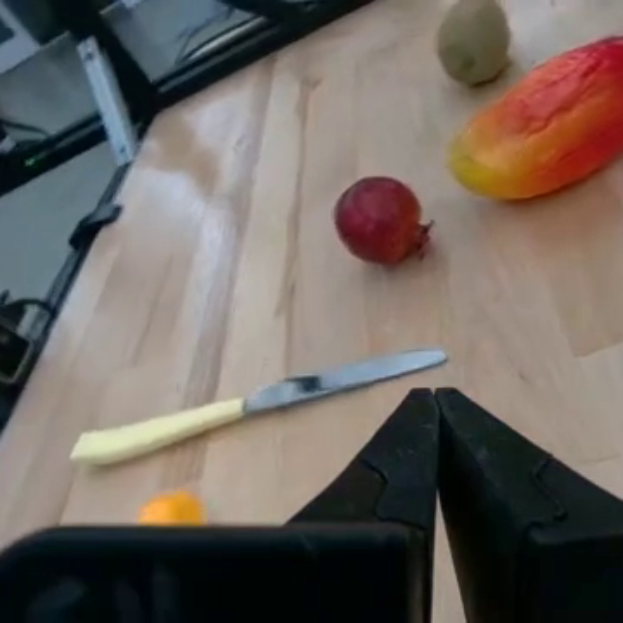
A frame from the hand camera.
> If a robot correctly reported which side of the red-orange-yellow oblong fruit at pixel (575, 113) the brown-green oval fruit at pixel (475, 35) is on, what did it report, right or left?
Left
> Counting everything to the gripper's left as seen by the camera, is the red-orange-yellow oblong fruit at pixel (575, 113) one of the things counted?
No
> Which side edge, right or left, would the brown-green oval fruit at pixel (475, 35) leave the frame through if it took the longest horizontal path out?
Left
